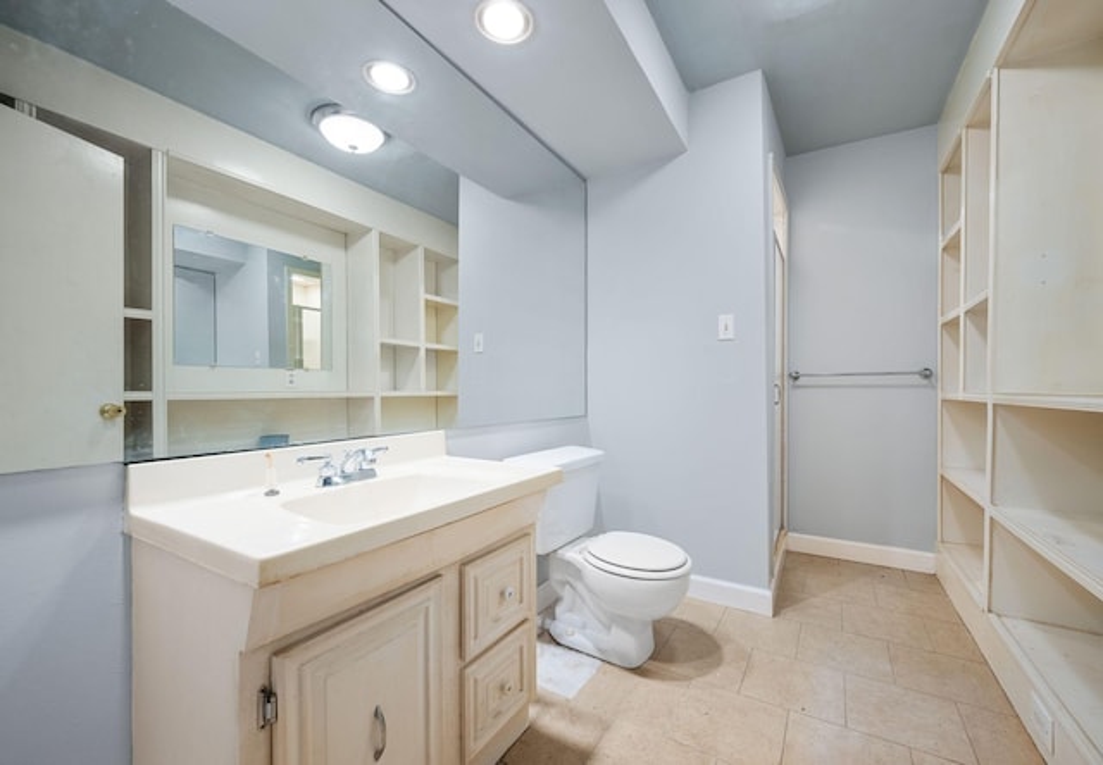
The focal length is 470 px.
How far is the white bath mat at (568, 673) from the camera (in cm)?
166.2
